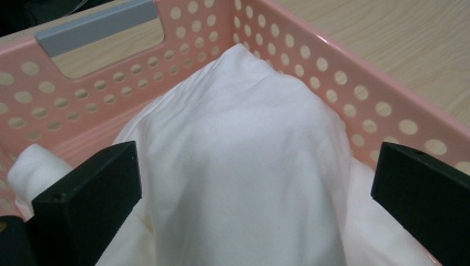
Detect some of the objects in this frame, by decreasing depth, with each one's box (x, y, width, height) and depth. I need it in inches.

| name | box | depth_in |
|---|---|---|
| pink plastic basket | [0, 0, 470, 215] | 7.5 |
| white cloth | [98, 45, 335, 221] | 4.1 |

